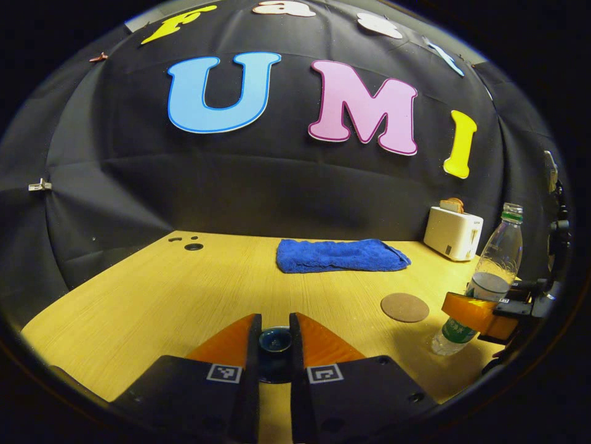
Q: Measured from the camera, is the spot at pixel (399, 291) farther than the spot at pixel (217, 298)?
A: yes
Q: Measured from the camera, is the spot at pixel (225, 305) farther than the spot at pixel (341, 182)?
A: no
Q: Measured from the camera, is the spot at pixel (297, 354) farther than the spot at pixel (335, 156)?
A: no
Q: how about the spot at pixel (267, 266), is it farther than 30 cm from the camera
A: yes
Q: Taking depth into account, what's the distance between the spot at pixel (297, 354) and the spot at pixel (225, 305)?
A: roughly 23.4 cm
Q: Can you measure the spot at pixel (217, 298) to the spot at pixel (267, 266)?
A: roughly 16.5 cm
